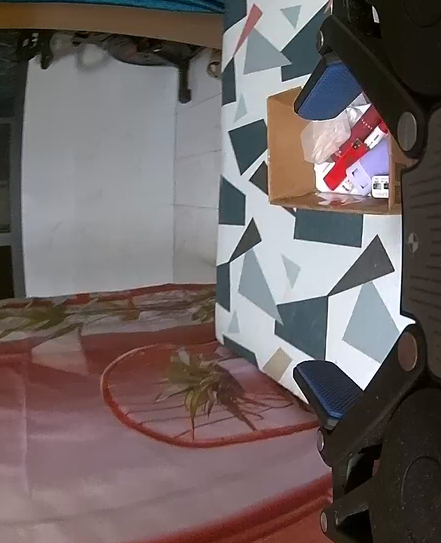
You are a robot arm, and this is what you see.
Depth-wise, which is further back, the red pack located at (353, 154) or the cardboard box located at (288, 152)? The cardboard box
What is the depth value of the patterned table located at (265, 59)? Approximately 0.628 m
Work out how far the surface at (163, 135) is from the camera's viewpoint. Approximately 2.310 m
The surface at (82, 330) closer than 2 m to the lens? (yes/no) Yes
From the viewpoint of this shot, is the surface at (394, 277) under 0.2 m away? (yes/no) No
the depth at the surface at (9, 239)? Approximately 2.079 m
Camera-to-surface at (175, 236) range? Approximately 2.460 m
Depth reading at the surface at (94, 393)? Approximately 0.638 m
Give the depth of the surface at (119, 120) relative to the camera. Approximately 2.165 m
